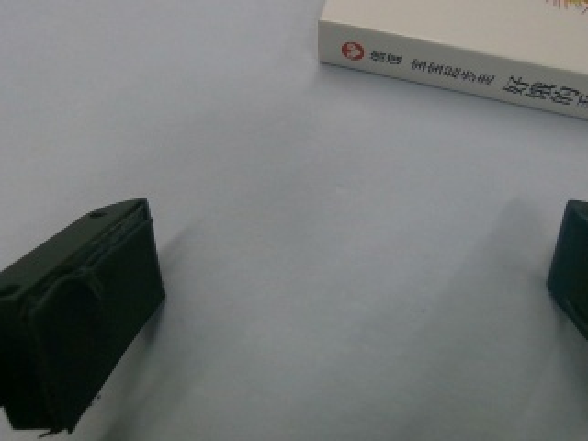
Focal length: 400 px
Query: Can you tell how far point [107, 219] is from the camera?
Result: roughly 3.0 inches
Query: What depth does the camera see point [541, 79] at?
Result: roughly 4.1 inches
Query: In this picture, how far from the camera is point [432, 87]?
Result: roughly 4.6 inches
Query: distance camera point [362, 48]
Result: roughly 4.5 inches
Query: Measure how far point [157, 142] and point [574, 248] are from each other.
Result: roughly 4.2 inches
